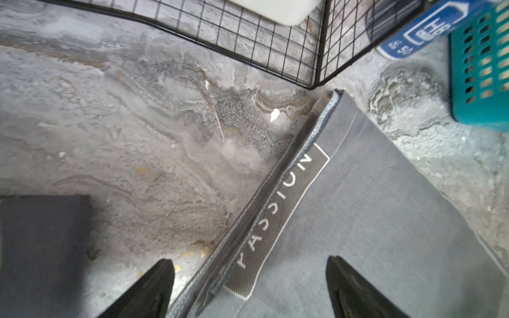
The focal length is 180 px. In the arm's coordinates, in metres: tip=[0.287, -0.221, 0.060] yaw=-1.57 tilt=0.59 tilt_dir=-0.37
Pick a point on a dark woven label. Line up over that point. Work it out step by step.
Dark woven label: at (285, 200)
Spot straight below the gripper: (238, 237)
Gap right in the image: about 0.036 m
Gap up in the image: about 0.025 m
Image right, in the arm's axes = (cos(yaw), sin(yaw)) = (cos(-1.57), sin(-1.57)) = (0.001, -1.000)
Image up, in the arm's axes = (-sin(yaw), cos(yaw)) = (1.000, 0.001)
Move = gap right * image right + gap up * image up = 0.036 * (0.001, -1.000) + 0.025 * (1.000, 0.001) = (0.025, -0.036) m
Goal = tip + move = (0.287, -0.221) + (0.025, -0.036) = (0.312, -0.257) m
Length of the move = sqrt(0.025^2 + (-0.036)^2) = 0.044 m
Lined up already (within 0.02 m)? 0.044 >= 0.02, so no
